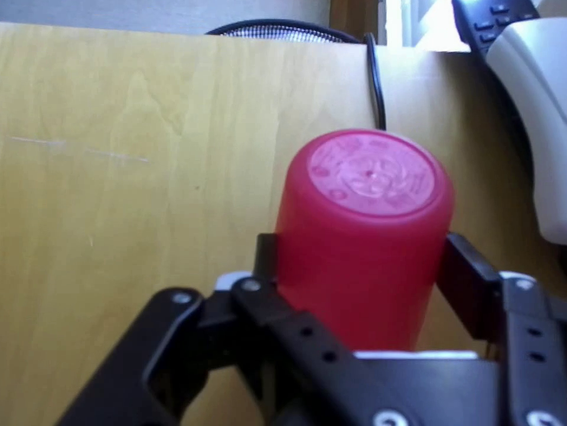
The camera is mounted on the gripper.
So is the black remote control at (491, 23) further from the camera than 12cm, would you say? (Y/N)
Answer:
Y
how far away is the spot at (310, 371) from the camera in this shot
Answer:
8.3cm
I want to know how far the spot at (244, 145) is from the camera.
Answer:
27.5cm
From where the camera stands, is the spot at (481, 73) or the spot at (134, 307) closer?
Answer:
the spot at (134, 307)
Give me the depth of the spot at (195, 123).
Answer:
28.0cm
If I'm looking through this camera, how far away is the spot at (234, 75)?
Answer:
29.4cm
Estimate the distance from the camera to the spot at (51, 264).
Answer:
24.7cm
